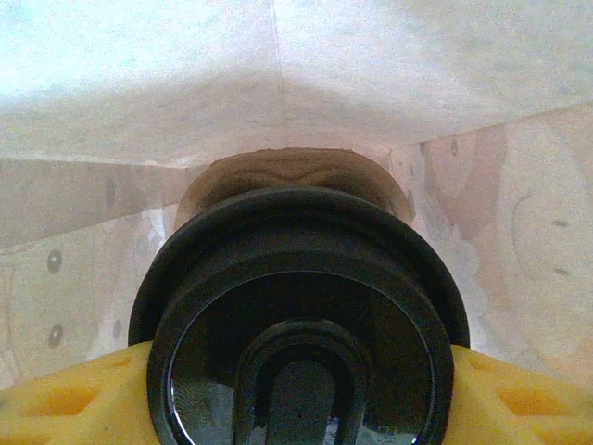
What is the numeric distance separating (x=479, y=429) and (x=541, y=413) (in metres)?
0.013

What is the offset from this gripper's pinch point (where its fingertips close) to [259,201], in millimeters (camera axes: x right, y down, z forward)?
(-6, -39, -33)

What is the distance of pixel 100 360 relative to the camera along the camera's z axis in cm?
8.1

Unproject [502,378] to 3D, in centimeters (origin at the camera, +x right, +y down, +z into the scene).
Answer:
(4.2, 3.1, 7.3)

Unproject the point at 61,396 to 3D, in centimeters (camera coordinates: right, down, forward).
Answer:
(-4.6, 3.4, 7.1)

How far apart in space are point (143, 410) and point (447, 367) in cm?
6.8

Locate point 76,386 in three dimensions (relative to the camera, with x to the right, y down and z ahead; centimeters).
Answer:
(-4.3, 3.1, 7.1)

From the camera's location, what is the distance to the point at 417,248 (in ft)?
0.206

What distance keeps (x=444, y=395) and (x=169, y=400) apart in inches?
2.35

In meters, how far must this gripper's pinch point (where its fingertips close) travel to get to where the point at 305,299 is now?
0.044

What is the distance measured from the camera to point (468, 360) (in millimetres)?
81

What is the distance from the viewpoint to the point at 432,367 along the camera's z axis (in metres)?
0.075

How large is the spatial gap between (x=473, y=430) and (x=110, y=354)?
7.9cm

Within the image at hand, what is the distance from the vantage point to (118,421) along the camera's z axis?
0.070 meters

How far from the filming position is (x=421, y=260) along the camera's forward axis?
0.064m

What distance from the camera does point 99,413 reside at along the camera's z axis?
2.49 inches

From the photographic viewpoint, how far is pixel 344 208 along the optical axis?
0.060 m

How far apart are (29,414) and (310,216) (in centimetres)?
6.1

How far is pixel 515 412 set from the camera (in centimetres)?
6.9

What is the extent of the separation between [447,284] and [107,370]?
0.233 feet
